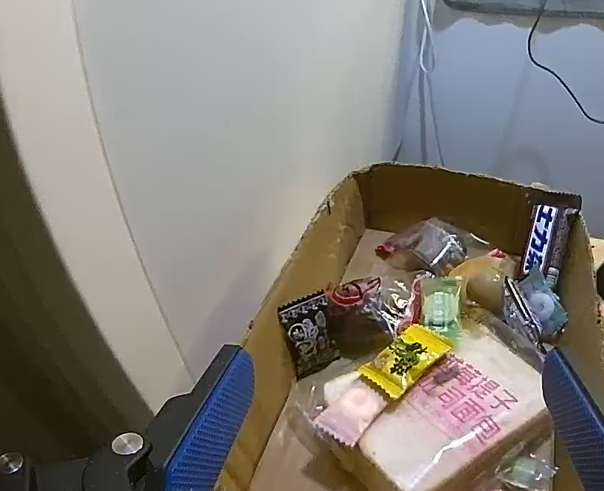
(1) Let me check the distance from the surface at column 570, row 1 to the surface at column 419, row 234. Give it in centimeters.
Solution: I'd say 50.7 centimeters.
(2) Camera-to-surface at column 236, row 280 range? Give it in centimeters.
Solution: 29.6 centimeters.
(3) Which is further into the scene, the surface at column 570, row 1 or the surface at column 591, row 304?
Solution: the surface at column 570, row 1
